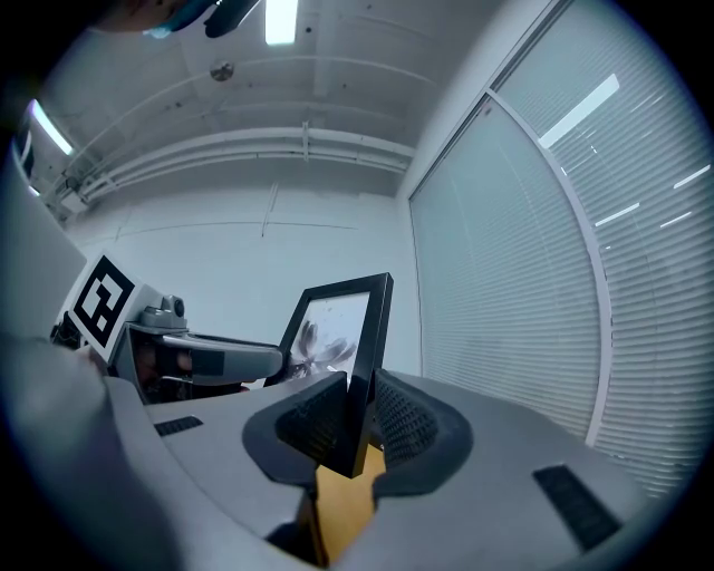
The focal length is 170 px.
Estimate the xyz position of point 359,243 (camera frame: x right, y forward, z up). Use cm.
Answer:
(1.0, 165.4, 41.5)

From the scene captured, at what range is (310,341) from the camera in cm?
14.6

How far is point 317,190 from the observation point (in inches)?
67.55

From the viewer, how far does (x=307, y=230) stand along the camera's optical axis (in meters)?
1.589

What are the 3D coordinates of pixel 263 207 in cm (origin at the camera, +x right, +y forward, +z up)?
(-100.0, 155.2, 81.5)

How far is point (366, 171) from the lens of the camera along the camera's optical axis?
1922 millimetres

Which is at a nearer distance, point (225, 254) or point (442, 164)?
point (442, 164)

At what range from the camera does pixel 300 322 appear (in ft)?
0.525

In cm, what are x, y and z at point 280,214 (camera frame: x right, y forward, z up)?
(-80.4, 157.1, 72.6)

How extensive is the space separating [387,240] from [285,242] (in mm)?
1031

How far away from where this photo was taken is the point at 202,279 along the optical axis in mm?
1286

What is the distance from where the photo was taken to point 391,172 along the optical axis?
1943mm

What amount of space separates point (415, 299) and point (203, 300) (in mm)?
1945

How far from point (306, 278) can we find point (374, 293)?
1.431 m

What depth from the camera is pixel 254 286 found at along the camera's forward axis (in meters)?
1.384

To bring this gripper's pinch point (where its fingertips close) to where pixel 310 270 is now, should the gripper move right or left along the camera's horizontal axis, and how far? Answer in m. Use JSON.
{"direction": "left", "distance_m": 0.434}

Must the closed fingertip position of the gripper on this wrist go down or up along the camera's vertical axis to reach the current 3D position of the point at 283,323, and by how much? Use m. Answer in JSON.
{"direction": "down", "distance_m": 0.283}

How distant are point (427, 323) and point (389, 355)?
444 millimetres

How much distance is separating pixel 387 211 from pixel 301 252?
105.1cm

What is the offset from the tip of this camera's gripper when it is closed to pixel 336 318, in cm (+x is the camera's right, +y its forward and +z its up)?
(-1.3, 4.4, 2.3)

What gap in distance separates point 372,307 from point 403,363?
1.464m

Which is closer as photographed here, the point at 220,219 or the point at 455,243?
the point at 455,243

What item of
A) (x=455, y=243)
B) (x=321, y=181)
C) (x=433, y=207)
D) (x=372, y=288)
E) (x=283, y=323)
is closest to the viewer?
(x=372, y=288)

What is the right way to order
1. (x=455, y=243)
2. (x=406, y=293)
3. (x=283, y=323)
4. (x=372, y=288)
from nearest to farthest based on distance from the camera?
(x=372, y=288)
(x=455, y=243)
(x=283, y=323)
(x=406, y=293)

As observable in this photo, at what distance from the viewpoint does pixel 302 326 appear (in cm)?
15.8

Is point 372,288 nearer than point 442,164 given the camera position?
Yes

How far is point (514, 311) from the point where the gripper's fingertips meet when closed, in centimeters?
82.6
